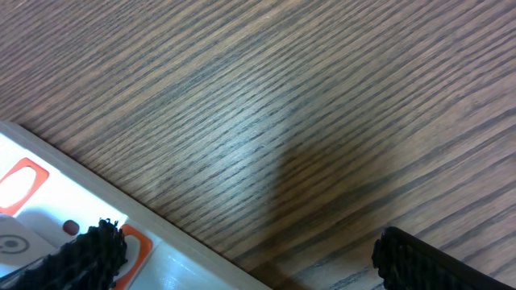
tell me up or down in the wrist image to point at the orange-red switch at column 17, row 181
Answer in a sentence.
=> Going by the hand-eye camera, the hand must shift toward the orange-red switch at column 17, row 181 up.
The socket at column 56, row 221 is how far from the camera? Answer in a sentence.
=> Relative to the camera, the socket at column 56, row 221 sits at a depth of 10.1 centimetres.
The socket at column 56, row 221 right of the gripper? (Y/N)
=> N
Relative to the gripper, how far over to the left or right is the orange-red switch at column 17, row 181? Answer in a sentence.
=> The horizontal offset in the image from the tool tip to the orange-red switch at column 17, row 181 is 9.7 centimetres to the left.
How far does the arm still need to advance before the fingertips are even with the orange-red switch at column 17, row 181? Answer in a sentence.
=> To be level with the orange-red switch at column 17, row 181, the gripper must still advance 1.7 centimetres.
